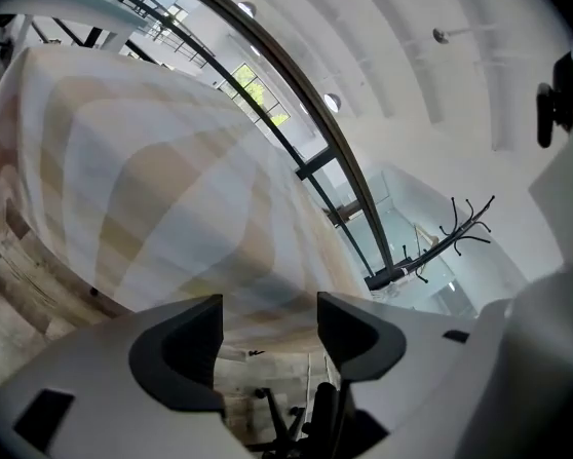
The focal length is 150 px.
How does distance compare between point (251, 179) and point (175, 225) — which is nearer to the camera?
point (175, 225)

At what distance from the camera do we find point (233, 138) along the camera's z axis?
0.631 feet

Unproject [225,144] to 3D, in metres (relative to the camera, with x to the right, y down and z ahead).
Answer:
(-0.069, -0.098, 0.154)

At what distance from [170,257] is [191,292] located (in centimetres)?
4.8

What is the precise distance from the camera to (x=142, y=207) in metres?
0.057

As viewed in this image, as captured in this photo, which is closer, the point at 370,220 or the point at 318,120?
the point at 318,120

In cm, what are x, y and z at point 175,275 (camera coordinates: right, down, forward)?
(-7.2, 3.1, 8.5)

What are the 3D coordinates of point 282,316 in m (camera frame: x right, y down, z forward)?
(-0.003, 0.086, 0.142)

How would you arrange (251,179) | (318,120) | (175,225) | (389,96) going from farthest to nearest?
(389,96) > (318,120) > (251,179) > (175,225)

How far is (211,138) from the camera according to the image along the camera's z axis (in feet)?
0.427

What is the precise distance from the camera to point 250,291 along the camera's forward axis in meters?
0.107

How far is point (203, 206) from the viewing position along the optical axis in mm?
79

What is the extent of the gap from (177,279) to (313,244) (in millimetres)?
188

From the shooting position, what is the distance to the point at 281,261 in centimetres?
12.2

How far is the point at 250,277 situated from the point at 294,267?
47 millimetres

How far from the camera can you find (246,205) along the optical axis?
0.122 m

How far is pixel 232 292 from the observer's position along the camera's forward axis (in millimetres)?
104

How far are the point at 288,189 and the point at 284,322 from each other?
0.237m

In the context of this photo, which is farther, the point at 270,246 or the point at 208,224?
the point at 270,246

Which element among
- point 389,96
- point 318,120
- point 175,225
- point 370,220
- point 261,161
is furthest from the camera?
point 389,96

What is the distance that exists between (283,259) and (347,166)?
2.446 feet

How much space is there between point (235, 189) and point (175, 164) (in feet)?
0.174

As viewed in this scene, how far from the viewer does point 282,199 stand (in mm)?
228
